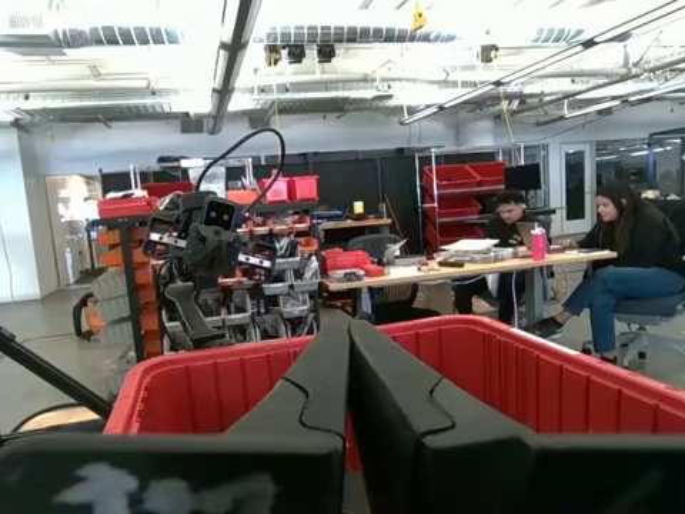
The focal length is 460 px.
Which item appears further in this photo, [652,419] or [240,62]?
[240,62]

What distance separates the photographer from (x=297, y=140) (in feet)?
16.709

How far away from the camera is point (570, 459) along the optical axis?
3.6 centimetres

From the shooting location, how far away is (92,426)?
0.697 metres

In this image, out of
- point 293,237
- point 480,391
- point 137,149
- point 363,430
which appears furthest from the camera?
point 137,149

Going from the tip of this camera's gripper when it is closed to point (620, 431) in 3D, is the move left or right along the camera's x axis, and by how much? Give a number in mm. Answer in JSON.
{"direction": "right", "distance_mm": 233}

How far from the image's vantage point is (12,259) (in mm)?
4561

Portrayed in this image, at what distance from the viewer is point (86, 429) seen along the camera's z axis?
682 millimetres

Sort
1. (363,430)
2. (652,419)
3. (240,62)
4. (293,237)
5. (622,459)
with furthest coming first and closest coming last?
(240,62)
(293,237)
(652,419)
(363,430)
(622,459)

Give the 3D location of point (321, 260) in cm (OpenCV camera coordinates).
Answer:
(-12.0, 1.9, 252.8)

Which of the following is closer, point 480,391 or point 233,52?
point 480,391

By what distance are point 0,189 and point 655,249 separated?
5724 millimetres

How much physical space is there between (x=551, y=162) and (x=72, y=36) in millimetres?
5031

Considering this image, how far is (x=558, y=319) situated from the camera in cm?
307.4

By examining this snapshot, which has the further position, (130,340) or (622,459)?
(130,340)

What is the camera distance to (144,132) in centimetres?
484.7

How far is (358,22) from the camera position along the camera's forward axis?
3621mm

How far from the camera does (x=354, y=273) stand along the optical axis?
2436 millimetres

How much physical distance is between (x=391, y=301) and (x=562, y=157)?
367.5 centimetres

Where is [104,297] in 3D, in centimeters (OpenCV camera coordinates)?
(-134.3, 23.0, 247.0)

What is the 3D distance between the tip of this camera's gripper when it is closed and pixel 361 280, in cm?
229.2

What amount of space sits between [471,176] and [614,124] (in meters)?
2.085

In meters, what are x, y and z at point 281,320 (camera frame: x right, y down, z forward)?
(-0.317, 0.327, 2.351)

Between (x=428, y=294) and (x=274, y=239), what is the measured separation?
1417mm

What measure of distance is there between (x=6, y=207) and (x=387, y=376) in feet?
18.862

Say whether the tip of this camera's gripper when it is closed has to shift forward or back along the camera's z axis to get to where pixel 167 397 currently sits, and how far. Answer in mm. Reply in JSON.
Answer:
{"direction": "forward", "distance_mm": 380}

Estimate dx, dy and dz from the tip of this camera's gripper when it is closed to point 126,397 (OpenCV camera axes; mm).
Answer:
(-201, 112, 298)
